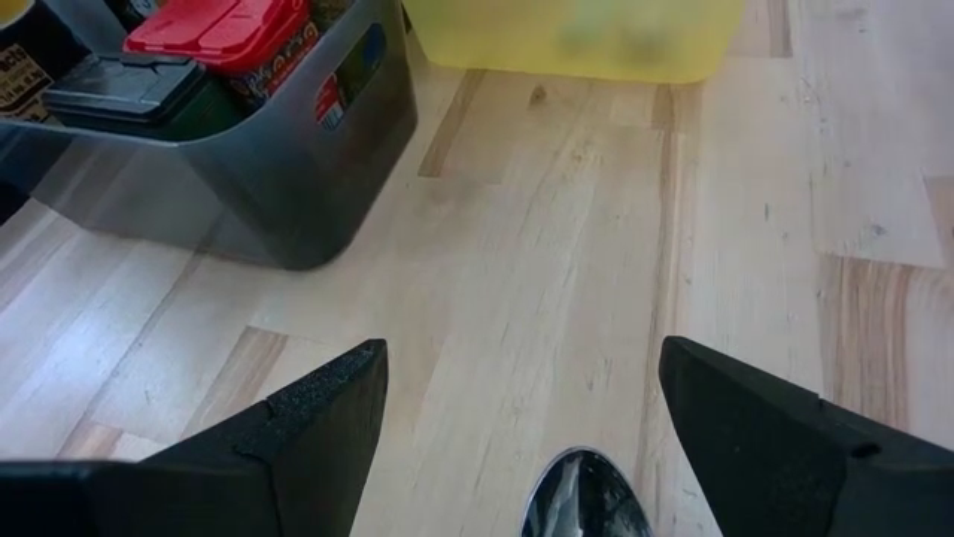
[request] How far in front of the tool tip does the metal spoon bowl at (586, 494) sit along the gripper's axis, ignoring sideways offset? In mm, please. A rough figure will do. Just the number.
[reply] 5
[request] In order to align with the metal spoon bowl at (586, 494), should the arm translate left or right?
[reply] right
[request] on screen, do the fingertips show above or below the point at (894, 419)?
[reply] above
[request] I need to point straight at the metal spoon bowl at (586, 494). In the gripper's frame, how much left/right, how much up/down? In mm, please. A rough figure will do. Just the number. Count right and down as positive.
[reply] (18, 45)
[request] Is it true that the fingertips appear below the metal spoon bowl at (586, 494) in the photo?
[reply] no
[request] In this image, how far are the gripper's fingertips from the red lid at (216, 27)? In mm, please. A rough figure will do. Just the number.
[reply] 169
